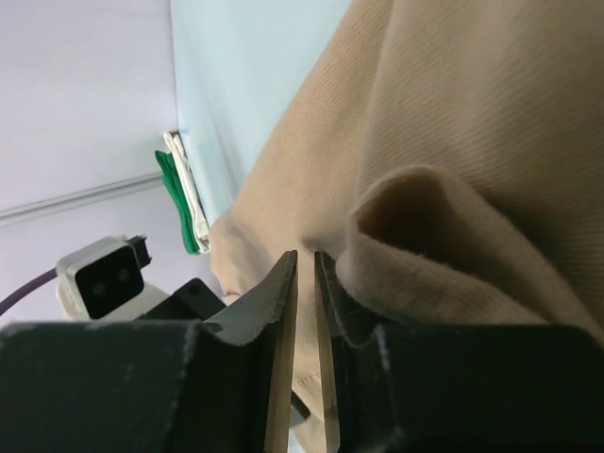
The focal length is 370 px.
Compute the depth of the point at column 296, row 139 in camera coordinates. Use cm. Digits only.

15.6

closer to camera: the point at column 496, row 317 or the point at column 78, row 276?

point at column 496, row 317

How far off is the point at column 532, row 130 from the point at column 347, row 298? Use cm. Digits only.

6.3

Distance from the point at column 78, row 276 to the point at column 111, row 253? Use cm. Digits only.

2.6

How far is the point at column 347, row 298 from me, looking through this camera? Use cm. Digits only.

10.6

